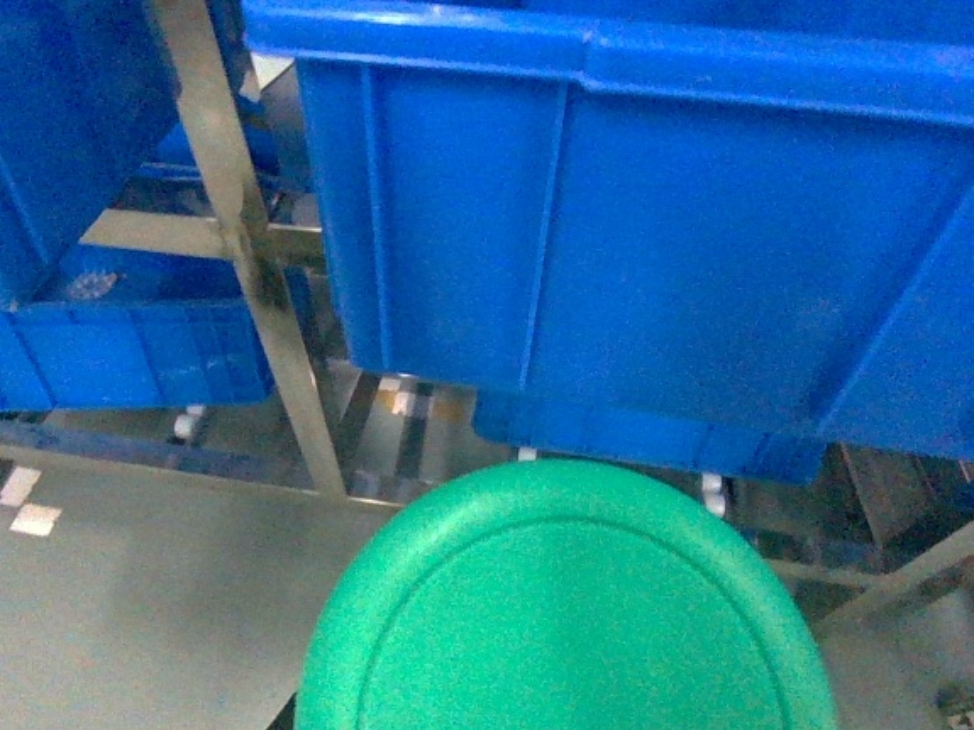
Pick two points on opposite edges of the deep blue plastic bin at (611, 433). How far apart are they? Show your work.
Physical size ~ 41.4 cm
Edges: (475, 413), (820, 464)
Size in the image = sqrt((820 - 475)**2 + (464 - 413)**2) = 349 px
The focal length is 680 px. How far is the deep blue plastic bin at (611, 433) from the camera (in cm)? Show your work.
Depth = focal length * physical size / size in the image = 680 * 41.4 / 349 = 80.7 cm
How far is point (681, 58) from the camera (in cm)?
19.6
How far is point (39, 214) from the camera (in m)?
0.378
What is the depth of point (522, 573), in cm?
7.0
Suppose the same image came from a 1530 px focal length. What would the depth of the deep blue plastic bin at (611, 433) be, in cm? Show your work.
Depth = focal length * physical size / size in the image = 1530 * 41.4 / 349 = 181.5 cm
